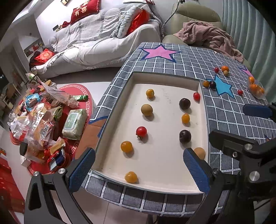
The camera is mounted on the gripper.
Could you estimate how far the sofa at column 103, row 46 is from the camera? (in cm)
Somewhere near 93.1 centimetres.
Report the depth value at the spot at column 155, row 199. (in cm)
Depth: 15.0 centimetres.
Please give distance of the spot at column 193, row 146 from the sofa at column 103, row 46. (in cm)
123.3 centimetres
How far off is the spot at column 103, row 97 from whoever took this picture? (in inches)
That's 11.6 inches.
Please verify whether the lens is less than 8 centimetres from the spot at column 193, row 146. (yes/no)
No
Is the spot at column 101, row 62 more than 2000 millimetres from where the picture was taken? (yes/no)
No
